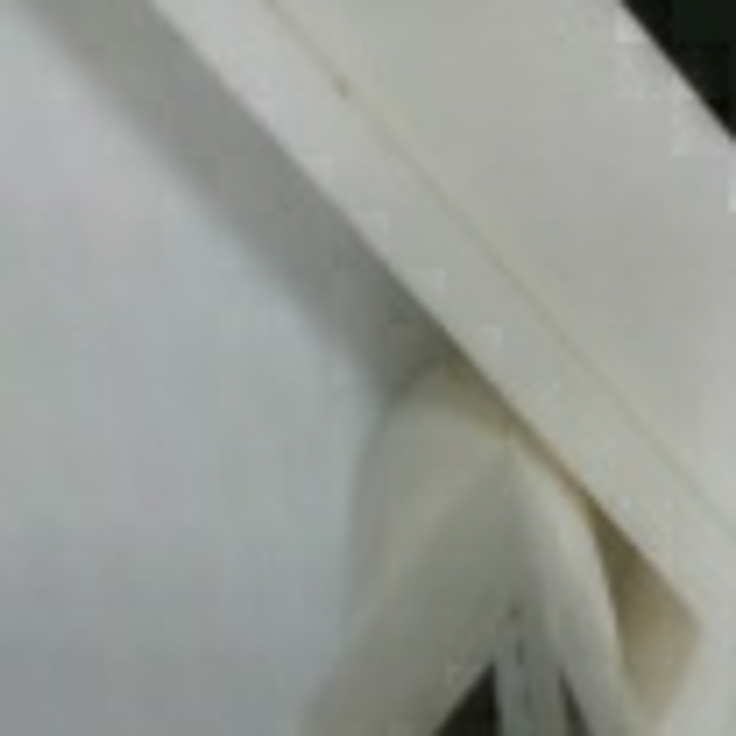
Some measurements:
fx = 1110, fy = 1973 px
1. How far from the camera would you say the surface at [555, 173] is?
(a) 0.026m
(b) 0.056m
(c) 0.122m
(c) 0.122m
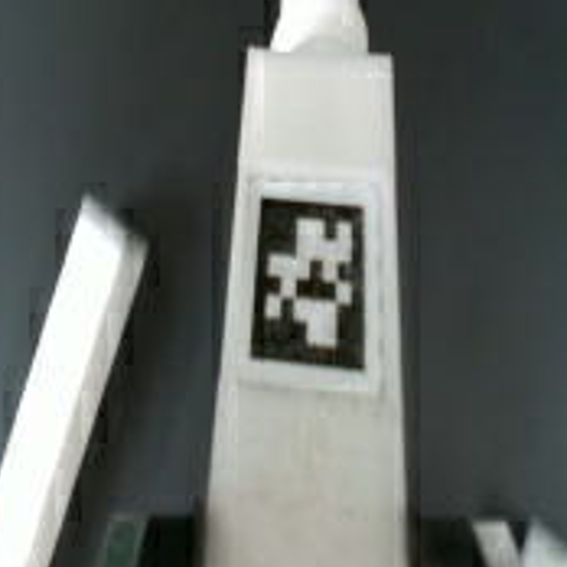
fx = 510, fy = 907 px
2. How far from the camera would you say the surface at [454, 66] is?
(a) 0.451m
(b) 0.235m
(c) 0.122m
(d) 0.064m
(b) 0.235m
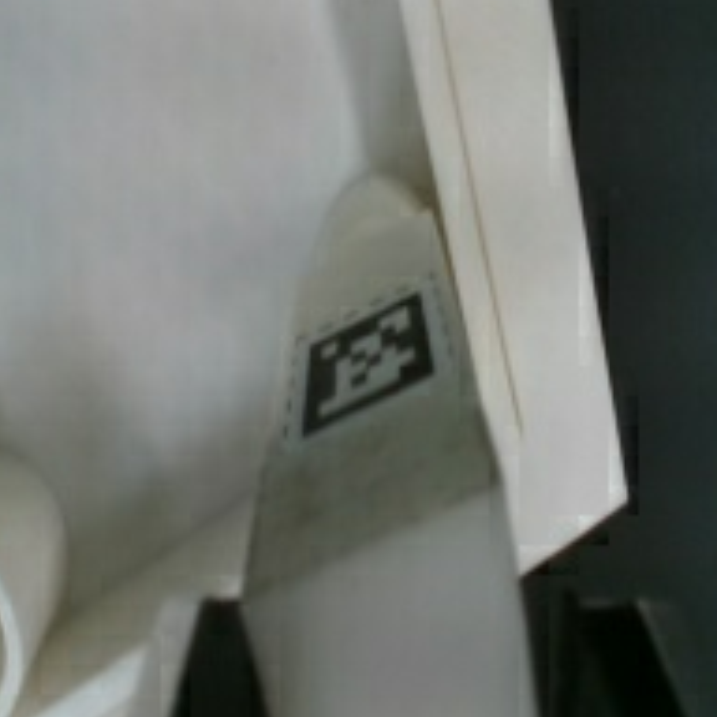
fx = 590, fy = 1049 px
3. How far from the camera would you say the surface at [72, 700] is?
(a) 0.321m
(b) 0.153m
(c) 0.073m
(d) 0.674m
(b) 0.153m
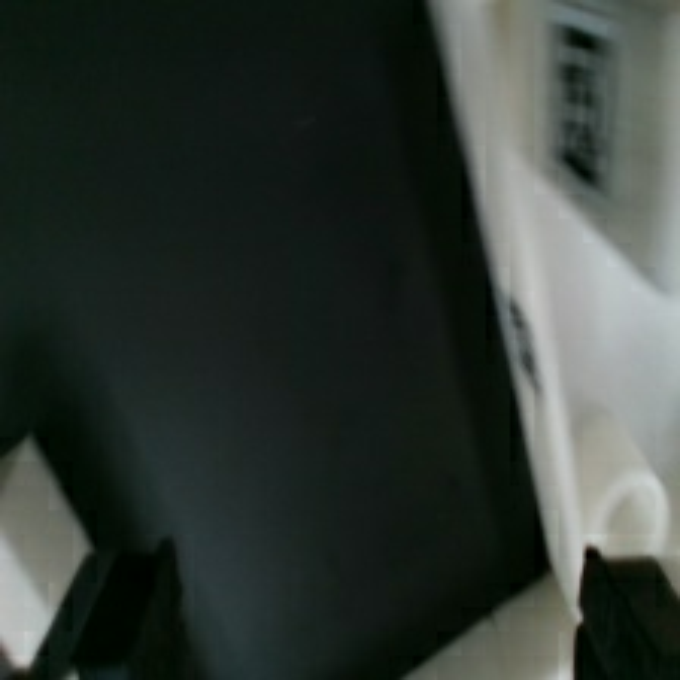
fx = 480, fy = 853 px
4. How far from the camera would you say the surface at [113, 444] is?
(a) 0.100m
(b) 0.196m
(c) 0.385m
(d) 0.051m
(b) 0.196m
